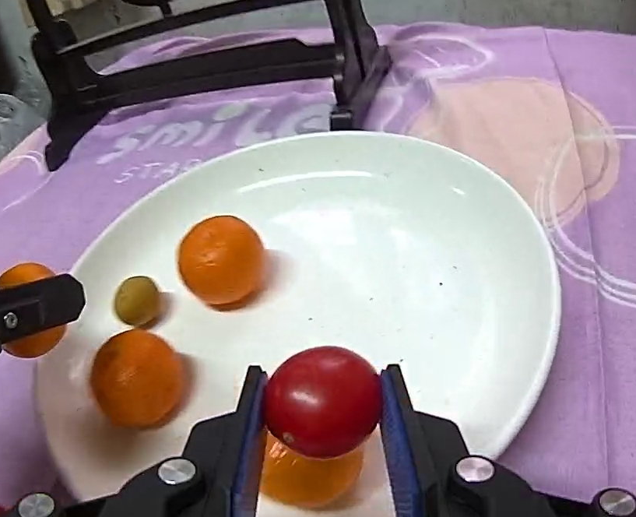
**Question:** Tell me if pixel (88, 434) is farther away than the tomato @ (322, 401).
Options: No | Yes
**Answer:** Yes

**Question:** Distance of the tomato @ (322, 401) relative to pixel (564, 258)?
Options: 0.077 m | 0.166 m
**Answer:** 0.166 m

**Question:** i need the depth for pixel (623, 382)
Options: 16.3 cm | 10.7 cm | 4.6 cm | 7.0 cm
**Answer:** 16.3 cm

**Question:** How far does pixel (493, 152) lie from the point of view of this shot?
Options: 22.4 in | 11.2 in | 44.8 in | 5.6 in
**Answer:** 11.2 in

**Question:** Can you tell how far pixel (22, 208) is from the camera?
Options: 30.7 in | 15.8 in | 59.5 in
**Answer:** 15.8 in

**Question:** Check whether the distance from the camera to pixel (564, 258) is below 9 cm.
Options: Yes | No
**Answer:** No

